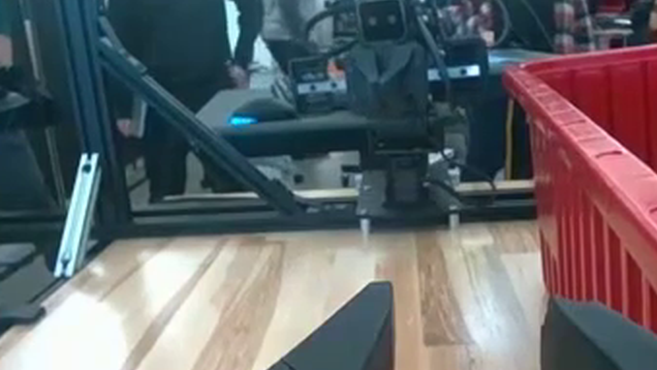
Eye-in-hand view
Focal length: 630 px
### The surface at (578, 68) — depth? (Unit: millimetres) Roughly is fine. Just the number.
537

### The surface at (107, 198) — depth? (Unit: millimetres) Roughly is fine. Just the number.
791

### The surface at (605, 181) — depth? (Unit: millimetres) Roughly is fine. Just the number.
204

